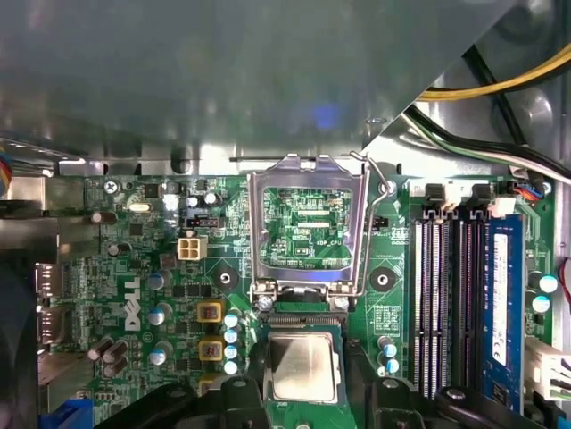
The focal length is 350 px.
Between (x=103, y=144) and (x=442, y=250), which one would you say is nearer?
(x=103, y=144)

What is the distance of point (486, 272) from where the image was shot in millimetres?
155

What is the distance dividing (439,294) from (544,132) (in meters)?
0.096

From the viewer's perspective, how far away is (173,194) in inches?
6.72

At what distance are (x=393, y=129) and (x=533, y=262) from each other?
0.299 ft

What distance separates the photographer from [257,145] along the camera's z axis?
0.140 metres

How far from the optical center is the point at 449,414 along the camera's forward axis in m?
0.097

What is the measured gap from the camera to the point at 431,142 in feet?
0.522

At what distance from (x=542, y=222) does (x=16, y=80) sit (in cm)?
20.2

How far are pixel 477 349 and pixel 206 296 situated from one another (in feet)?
0.423

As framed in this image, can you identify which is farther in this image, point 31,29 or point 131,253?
point 131,253

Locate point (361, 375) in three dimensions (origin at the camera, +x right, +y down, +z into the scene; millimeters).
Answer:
(27, 55, 123)

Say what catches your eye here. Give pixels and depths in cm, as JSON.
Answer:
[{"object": "green motherboard", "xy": [135, 267], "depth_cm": 17.2}]

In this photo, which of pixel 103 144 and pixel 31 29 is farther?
pixel 103 144

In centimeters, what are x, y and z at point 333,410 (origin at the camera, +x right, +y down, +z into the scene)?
(2.2, 8.9, 16.3)

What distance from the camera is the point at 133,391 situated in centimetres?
17.3

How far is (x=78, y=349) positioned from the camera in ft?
0.567

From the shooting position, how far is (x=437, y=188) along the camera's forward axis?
0.148 metres
